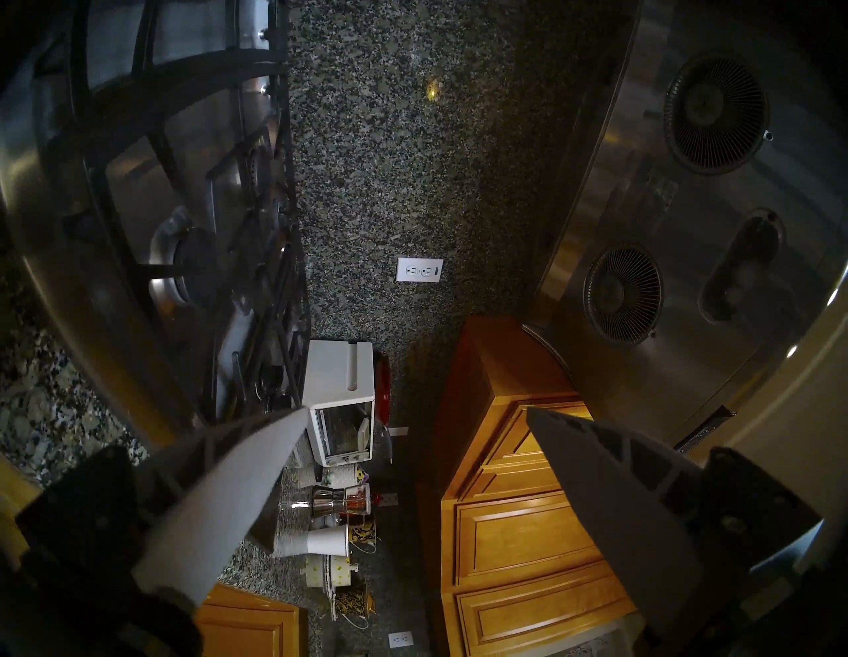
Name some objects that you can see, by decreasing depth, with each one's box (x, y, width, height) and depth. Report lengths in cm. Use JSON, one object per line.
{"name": "wooden cabinet", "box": [417, 318, 217, 338], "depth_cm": 126.4}
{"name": "white electrical outlet", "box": [388, 631, 25, 17], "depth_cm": 125.7}
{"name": "white electrical outlet", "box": [396, 257, 48, 26], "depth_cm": 79.4}
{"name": "white toaster oven", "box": [303, 340, 72, 127], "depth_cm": 78.5}

